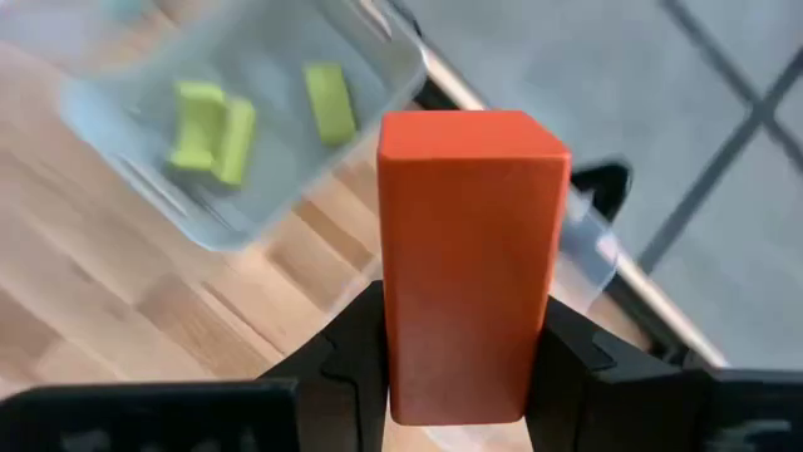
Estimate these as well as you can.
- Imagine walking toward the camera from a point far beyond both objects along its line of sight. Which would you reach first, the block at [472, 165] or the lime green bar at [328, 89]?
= the lime green bar
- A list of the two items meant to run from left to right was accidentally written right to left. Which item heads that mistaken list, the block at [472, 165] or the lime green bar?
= the block
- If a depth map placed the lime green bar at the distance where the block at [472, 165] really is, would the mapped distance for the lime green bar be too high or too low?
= too low
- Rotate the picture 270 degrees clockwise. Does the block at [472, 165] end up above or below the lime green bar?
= above
